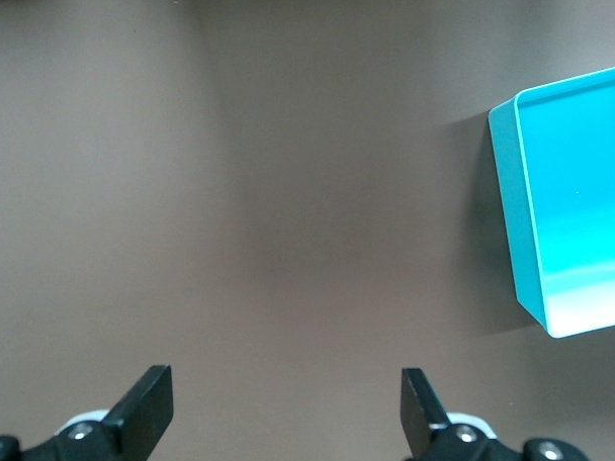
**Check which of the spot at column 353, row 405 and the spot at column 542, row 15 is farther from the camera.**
the spot at column 353, row 405

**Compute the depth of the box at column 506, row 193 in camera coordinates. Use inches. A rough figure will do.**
22 in

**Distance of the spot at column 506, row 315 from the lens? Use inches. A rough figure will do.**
24 in

